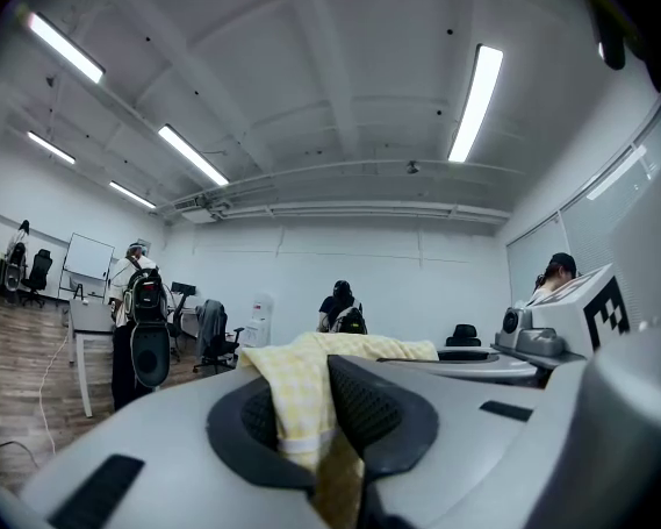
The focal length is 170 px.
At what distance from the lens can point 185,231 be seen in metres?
3.794

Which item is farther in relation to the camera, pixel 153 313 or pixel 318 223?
pixel 318 223

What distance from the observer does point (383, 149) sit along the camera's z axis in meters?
2.456

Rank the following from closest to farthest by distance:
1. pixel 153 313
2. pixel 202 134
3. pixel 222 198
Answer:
1. pixel 153 313
2. pixel 202 134
3. pixel 222 198

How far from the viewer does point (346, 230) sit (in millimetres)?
2897

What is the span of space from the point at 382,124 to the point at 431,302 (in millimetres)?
2610

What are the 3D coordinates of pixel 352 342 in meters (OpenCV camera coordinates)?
(0.017, 0.057, 0.122)

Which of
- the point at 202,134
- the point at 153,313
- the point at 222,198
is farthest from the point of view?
the point at 222,198

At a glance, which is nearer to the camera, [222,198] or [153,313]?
[153,313]

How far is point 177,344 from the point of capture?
2.183 metres

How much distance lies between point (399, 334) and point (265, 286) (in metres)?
2.283

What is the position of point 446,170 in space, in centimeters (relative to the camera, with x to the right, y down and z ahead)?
(183.2, -147.4, 233.2)

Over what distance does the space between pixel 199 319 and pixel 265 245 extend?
1752 mm

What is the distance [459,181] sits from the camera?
2433 mm

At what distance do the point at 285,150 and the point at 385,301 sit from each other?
2912mm

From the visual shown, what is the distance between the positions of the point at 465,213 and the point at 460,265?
0.780 metres

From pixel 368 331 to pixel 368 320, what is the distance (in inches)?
6.61

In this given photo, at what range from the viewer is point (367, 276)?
2.631 m

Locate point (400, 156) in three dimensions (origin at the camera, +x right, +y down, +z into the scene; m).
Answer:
(1.147, -1.748, 2.527)

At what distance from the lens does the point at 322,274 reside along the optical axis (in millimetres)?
2772

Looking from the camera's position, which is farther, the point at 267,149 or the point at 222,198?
the point at 222,198

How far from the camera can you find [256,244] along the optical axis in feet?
10.469

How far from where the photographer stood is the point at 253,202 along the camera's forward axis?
3153 millimetres
